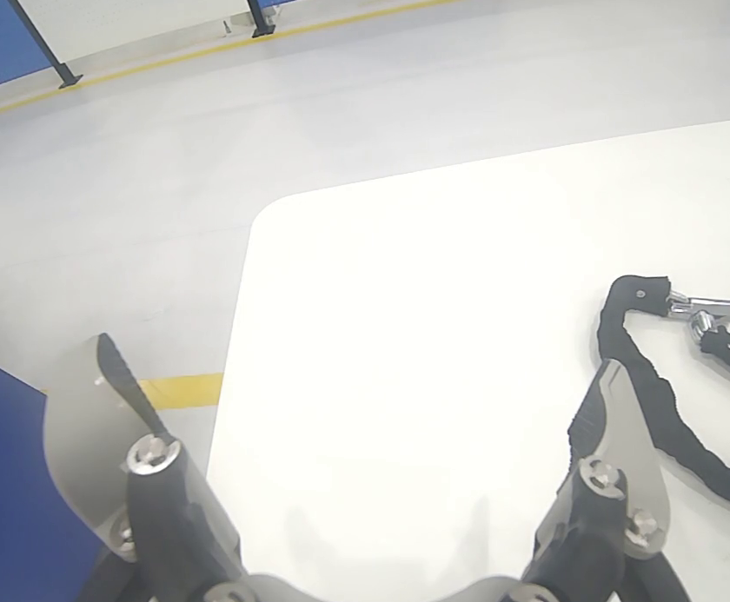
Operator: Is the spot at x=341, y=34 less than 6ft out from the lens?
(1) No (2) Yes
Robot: 1
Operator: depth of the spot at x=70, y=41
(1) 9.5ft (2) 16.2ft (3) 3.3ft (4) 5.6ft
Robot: 1
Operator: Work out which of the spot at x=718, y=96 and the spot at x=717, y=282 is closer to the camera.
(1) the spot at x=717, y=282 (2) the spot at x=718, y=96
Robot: 1
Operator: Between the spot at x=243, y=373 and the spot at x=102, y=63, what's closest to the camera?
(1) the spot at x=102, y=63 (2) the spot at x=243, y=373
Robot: 2
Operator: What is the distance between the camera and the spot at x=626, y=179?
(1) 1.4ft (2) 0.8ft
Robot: 1
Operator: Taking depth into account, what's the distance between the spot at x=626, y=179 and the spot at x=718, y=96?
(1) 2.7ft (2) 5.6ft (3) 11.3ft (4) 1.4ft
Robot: 2
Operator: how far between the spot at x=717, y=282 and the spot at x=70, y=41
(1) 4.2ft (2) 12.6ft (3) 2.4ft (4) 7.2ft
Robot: 2
